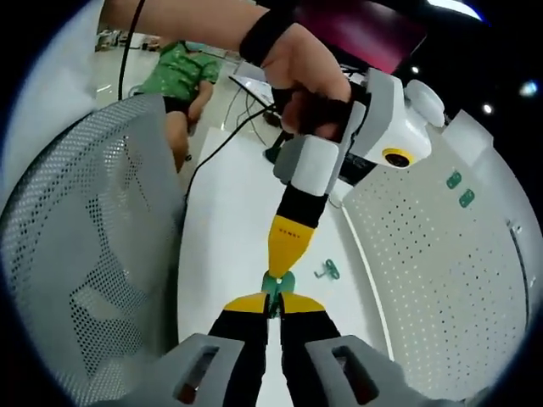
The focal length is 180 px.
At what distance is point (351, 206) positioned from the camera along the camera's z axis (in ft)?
1.649

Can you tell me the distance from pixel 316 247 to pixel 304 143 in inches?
11.73

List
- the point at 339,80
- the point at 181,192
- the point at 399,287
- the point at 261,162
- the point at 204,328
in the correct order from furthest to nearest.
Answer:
the point at 261,162
the point at 399,287
the point at 181,192
the point at 204,328
the point at 339,80

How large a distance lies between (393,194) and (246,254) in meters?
0.382

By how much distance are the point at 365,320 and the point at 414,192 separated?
0.317m

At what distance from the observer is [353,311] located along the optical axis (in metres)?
0.297

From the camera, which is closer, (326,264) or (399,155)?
(399,155)

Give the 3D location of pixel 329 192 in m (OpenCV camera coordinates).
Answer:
(0.032, -0.010, 0.100)

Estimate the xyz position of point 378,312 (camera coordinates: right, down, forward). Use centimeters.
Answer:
(25.4, 25.0, 33.0)

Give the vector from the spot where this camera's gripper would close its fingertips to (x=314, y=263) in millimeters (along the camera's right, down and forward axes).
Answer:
(65, 47, 199)

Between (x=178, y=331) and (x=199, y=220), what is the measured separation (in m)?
0.164

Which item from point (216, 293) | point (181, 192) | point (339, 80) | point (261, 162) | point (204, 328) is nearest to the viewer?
point (339, 80)

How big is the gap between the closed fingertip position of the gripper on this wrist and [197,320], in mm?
133

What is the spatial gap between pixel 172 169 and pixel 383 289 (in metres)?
0.494

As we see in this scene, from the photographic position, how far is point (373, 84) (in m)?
0.088

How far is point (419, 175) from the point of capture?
322mm

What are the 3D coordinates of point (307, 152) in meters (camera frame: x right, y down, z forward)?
(0.018, -0.032, 0.094)

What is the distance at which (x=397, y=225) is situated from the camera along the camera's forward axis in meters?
0.360

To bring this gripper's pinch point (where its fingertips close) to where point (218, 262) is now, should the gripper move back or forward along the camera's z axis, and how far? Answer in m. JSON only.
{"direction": "forward", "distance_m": 0.105}

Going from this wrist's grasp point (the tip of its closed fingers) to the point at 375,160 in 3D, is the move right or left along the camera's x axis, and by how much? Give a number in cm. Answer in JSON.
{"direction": "right", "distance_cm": 7.9}

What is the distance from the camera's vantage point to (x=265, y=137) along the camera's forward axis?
8.104 feet

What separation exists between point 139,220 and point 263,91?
643 mm

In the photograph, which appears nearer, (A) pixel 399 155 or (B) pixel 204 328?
(A) pixel 399 155

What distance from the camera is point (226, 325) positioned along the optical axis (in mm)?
66

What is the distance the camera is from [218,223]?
0.272 m

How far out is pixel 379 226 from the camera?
0.405 metres
